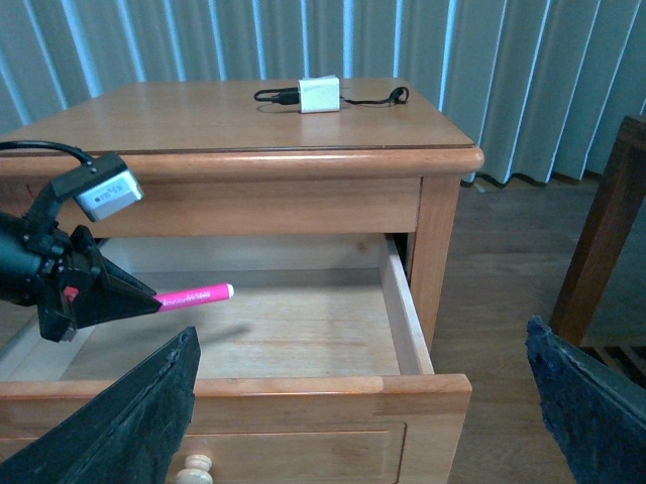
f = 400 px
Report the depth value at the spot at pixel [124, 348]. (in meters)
Approx. 0.425 meters
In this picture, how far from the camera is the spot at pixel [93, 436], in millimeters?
Approx. 66 millimeters
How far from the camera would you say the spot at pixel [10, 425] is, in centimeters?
Approx. 26.5 centimeters
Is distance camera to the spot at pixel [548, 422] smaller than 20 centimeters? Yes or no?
Yes
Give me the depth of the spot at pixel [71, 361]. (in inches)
Approx. 15.9 inches
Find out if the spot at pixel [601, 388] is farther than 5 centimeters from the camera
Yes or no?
Yes
